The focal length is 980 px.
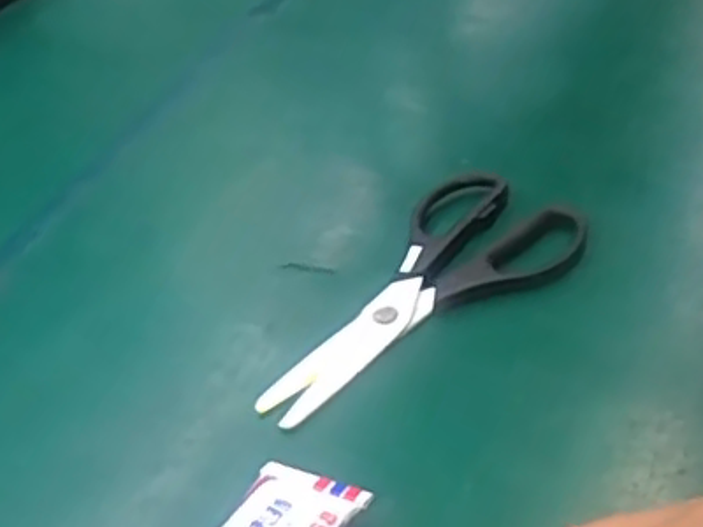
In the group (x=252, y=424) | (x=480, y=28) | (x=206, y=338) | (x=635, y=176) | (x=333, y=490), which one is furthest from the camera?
(x=480, y=28)

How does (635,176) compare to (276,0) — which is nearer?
(635,176)

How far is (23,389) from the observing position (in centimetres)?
46.4

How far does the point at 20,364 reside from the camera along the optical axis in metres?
0.47

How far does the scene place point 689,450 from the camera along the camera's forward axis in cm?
38.5

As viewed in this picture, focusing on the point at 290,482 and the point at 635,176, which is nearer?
the point at 290,482

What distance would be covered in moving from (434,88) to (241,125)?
0.422 feet

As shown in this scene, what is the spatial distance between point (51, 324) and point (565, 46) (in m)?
0.38

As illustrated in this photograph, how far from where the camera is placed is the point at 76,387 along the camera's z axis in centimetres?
46.2

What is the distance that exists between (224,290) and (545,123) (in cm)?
22.7

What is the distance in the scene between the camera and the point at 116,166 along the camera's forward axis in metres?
0.60

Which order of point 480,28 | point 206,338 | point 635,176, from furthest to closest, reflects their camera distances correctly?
1. point 480,28
2. point 635,176
3. point 206,338

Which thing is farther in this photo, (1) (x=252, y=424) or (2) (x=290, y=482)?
(1) (x=252, y=424)

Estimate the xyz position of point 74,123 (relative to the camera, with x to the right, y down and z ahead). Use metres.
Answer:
(-0.175, -0.088, 0.634)

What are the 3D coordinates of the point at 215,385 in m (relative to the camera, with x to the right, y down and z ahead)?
(-0.062, 0.057, 0.455)

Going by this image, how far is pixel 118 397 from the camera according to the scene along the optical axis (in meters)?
0.46

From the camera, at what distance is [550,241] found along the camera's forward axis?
18.96 inches

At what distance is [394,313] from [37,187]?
24.3cm

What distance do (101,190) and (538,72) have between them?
28.7 cm

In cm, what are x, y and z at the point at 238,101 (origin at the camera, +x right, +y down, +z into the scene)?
(-7.5, -10.9, 66.3)

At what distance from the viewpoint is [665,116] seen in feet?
1.91

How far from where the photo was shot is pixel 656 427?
0.40m

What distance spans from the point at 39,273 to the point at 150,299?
6.5cm
